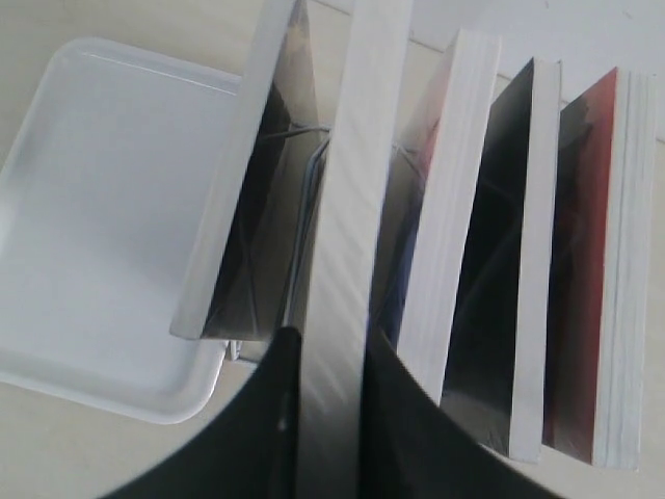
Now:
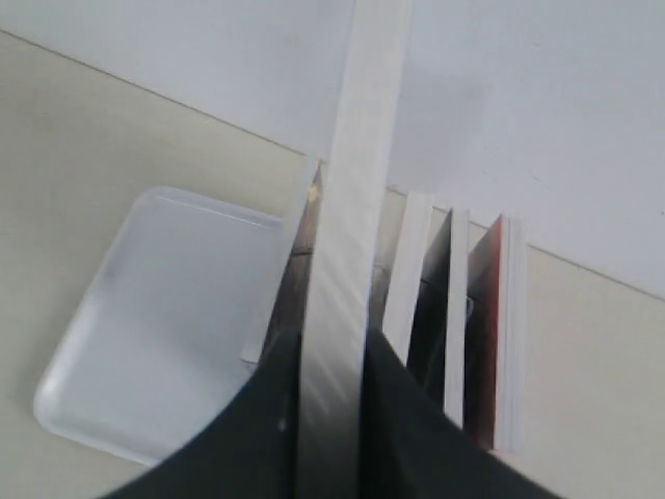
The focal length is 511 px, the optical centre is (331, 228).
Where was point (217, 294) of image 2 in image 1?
[172, 186]
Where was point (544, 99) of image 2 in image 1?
out of view
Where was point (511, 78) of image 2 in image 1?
out of view
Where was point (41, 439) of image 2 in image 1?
out of view
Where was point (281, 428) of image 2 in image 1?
on the gripper
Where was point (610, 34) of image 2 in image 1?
out of view
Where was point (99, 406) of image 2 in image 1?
[26, 333]
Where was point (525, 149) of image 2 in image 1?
out of view
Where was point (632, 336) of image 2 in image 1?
out of view
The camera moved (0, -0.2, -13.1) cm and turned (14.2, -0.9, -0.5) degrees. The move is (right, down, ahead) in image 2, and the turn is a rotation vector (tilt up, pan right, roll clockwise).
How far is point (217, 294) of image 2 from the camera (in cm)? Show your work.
Match in image 1: (172, 186)
Lens distortion: small
With the camera's turn undone = (172, 186) rotated by (-14.2, 0.9, 0.5) degrees = (179, 312)
Disparity in x = 179 - 217 = -38 px
Pixels from centre = 179 - 331 = -152 px
Depth = (focal length · move right - pixels from centre · move ahead) / disparity = (511 · 0 - (-152) · (-13.1)) / (-38) = (0 - 1991.2) / (-38) = -1991.2 / (-38) = 52.4 cm
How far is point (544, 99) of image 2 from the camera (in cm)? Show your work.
Match in image 1: out of view, so can't triangulate
Depth by eye ≈ 38.7 cm
